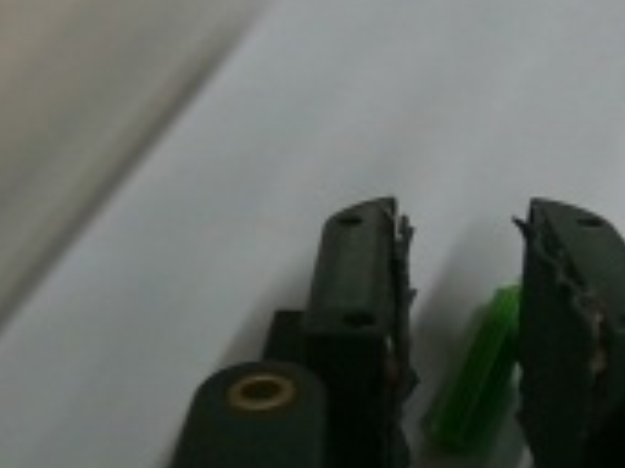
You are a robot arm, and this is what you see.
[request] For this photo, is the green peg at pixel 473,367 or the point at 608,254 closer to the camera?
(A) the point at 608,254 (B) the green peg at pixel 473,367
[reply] (A) the point at 608,254
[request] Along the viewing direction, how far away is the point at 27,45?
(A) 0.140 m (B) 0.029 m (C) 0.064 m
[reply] (A) 0.140 m
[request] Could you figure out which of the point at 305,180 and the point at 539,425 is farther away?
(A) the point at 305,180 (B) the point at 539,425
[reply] (A) the point at 305,180
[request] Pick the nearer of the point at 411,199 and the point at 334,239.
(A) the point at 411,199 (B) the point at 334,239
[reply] (B) the point at 334,239
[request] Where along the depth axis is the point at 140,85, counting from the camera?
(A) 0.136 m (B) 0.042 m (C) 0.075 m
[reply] (A) 0.136 m
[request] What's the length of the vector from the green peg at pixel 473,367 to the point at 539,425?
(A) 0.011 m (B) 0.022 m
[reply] (B) 0.022 m
